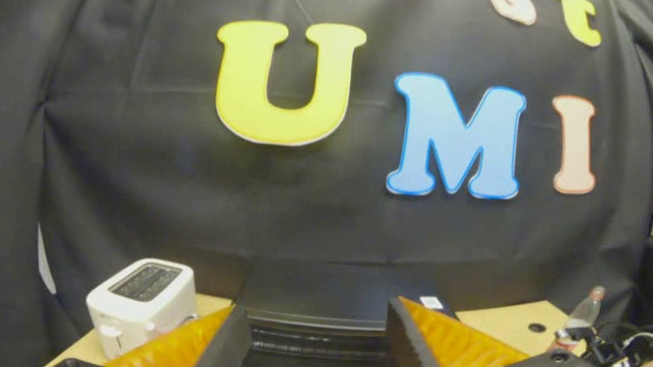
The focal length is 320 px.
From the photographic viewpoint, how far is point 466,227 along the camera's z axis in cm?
72.0

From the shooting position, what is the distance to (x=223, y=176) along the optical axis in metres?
0.670

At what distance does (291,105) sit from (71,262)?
0.822 m

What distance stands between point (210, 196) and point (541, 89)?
909 millimetres

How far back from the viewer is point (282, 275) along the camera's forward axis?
1.775 feet

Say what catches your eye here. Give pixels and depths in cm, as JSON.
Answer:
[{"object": "black electric oven", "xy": [325, 286], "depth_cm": 51.1}, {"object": "white toaster", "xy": [142, 294], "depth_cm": 43.1}]

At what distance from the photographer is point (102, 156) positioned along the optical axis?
0.639 metres

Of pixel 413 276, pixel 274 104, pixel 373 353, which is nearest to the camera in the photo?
pixel 373 353

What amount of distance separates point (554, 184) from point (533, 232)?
163mm

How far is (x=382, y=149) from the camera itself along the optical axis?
0.684 metres

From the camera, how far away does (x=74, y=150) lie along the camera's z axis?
626mm

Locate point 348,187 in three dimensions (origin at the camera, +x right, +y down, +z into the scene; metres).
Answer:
(0.049, 0.010, 0.692)

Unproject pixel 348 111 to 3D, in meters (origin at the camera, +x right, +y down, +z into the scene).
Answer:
(0.049, -0.176, 0.666)

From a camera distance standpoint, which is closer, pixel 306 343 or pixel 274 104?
pixel 306 343

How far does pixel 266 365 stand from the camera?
0.461 metres

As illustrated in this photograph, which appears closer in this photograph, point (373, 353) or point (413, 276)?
point (373, 353)

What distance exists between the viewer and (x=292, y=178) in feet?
2.233

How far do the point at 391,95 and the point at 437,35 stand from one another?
21.6cm
